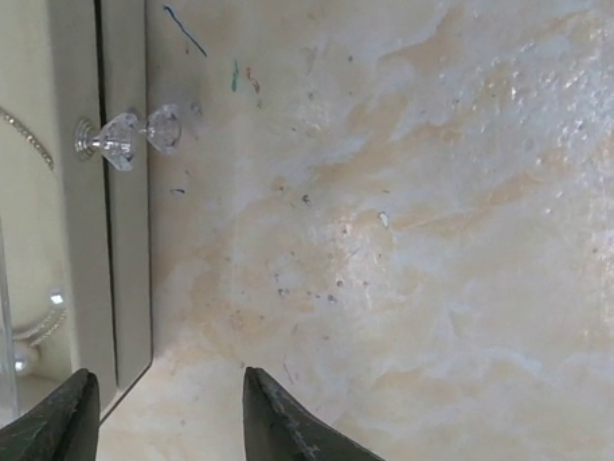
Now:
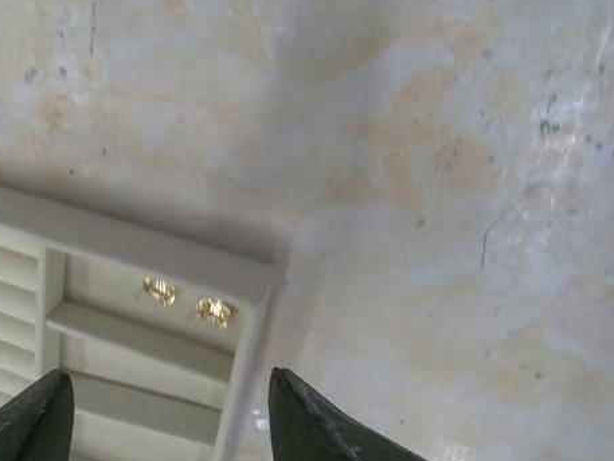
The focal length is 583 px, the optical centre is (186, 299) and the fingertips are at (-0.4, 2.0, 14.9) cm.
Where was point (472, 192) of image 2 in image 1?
[262, 339]
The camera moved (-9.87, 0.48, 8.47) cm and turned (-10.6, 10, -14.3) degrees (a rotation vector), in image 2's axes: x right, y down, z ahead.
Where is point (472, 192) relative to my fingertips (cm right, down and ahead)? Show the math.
In image 1: (262, 339)
Lens distortion: small
With the camera's turn undone = (262, 339) rotated by (10.6, -10, 14.3) degrees = (162, 237)
Shift in x = 162 − 472 = -310 px
Pixels from centre = 162 − 186 = -24 px
Depth = (focal length × move right − pixels from centre × move ahead) / shift = (583 × (-9.87) − (-24) × 8.47) / (-310) = (-5754.21 − (-203.28)) / (-310) = -5550.93 / (-310) = 17.9 cm
Right of the camera = (x − centre x) × depth / focal length = (472 − 186) × 17.9 / 583 = 8.8 cm
Down from the camera = (y − centre y) × depth / focal length = (192 − 299) × 17.9 / 583 = -3.3 cm
Offset = (right, down, depth) − fingertips = (8.8, -3.3, 17.9) − (-0.4, 2.0, 14.9) = (9.2, -5.3, 3.0) cm
Would closing now pinch that exact spot? no
